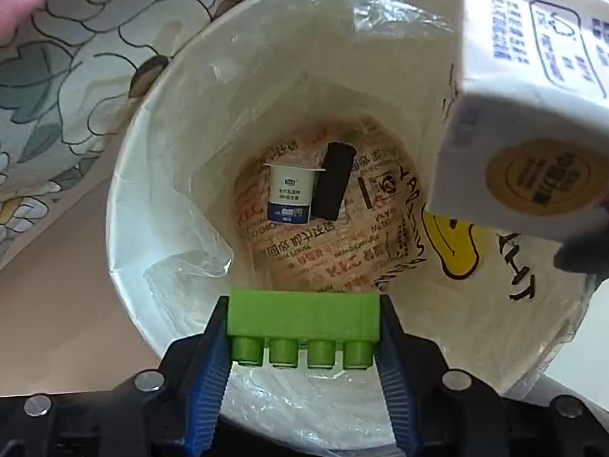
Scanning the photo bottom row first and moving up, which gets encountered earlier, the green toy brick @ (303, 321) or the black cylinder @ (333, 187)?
The green toy brick
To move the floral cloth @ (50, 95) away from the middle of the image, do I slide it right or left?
Left
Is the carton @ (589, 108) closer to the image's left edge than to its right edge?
No
